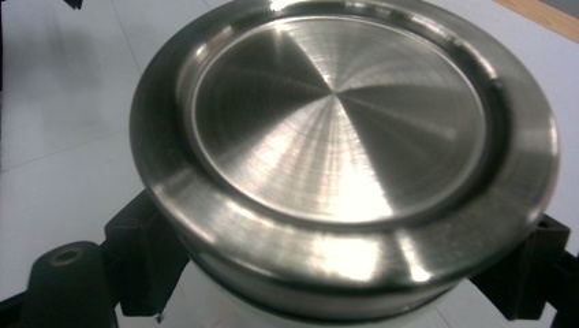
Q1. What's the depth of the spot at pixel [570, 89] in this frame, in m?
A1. The spot at pixel [570, 89] sits about 0.26 meters away.

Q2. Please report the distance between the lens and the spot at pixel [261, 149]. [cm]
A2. Close to 7 centimeters.

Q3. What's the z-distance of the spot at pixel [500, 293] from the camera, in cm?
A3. Roughly 7 centimeters from the viewpoint.

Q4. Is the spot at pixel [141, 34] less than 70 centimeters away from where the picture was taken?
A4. Yes

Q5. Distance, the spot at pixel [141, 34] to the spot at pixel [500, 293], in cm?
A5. About 34 centimeters apart.

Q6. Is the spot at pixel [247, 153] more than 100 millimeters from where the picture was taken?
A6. No

